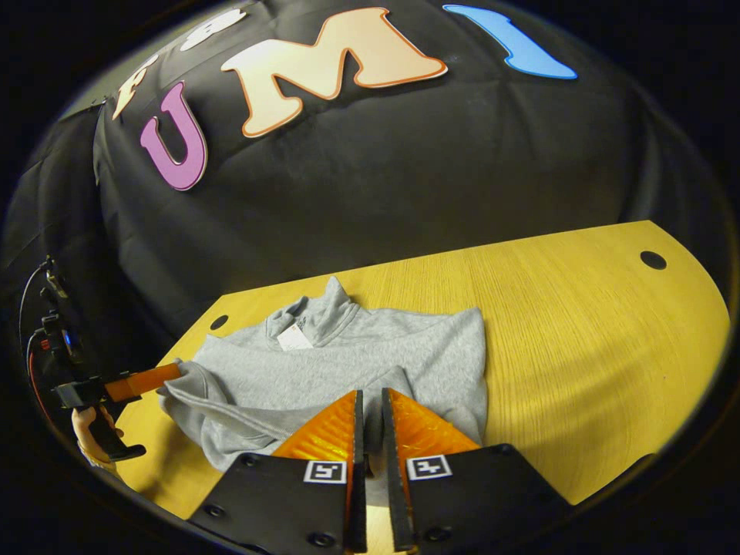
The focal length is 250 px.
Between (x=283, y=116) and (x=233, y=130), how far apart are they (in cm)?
11.8

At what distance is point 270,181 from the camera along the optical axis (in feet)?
1.344

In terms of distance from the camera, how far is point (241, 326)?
0.450 m

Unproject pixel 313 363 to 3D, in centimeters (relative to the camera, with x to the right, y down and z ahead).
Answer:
(-6.7, 11.5, 27.1)

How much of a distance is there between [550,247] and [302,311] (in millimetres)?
444

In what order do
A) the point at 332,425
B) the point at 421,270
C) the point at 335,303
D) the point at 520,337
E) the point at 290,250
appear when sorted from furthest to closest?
1. the point at 290,250
2. the point at 421,270
3. the point at 335,303
4. the point at 520,337
5. the point at 332,425

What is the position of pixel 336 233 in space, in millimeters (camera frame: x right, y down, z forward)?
(-63, -95, 458)

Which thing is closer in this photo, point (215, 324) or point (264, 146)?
point (264, 146)

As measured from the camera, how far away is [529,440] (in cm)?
12.0

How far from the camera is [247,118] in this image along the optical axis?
1.079 ft

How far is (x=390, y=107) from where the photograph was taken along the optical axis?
301 millimetres

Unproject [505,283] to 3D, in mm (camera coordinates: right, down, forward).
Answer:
(189, 8, 310)

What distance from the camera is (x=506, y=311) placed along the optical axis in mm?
262

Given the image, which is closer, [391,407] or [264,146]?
[391,407]

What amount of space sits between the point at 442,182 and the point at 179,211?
0.617 meters

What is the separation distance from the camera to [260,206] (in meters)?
0.445

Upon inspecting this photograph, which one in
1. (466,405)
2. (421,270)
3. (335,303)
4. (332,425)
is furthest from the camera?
(421,270)

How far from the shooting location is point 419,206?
1.305 ft

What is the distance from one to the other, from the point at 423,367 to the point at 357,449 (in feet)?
0.490

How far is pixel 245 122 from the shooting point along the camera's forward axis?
33.3 cm

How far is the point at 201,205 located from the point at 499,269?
0.630m
